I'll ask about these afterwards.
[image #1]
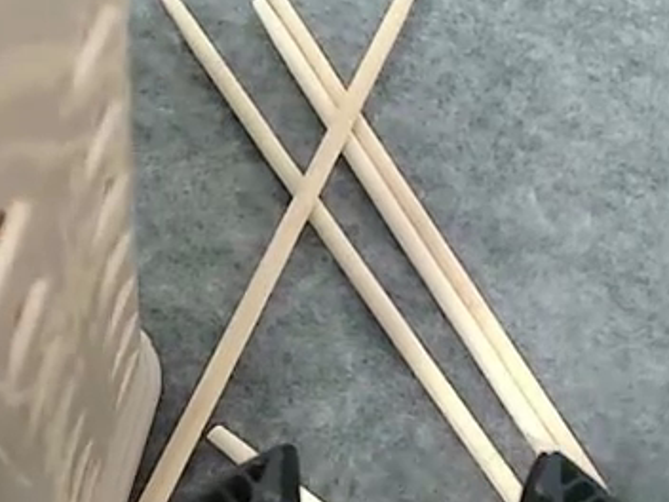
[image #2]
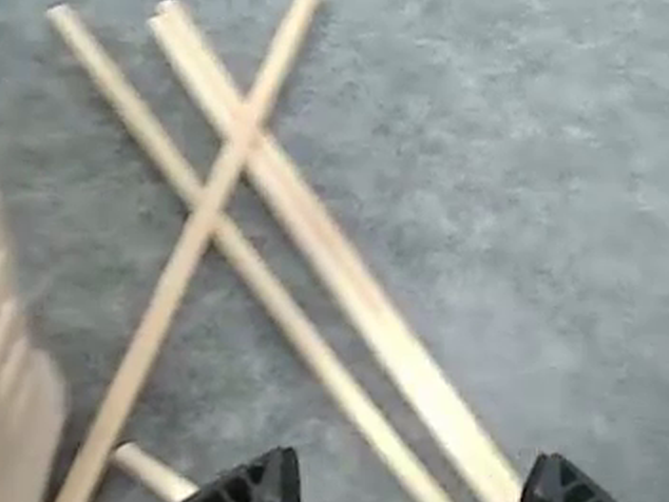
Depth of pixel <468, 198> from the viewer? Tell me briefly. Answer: 26.9 centimeters from the camera.
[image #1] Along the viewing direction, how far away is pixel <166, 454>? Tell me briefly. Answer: Around 19.7 centimeters.
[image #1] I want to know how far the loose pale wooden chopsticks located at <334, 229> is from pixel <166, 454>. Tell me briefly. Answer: ~7.7 centimeters
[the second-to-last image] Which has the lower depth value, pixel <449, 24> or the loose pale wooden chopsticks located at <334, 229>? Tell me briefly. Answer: Closer: the loose pale wooden chopsticks located at <334, 229>
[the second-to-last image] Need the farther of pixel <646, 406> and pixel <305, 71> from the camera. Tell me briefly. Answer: Pixel <305, 71>, by depth.
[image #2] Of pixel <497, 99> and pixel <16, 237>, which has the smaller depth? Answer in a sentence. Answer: That would be pixel <16, 237>.
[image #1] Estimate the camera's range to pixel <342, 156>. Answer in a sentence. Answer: The depth is 25.6 centimeters.
